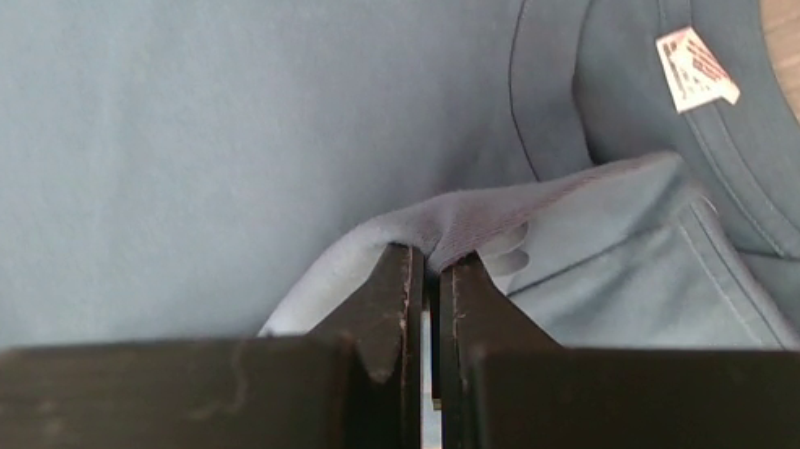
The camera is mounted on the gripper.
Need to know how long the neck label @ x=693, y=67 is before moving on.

2.7 centimetres

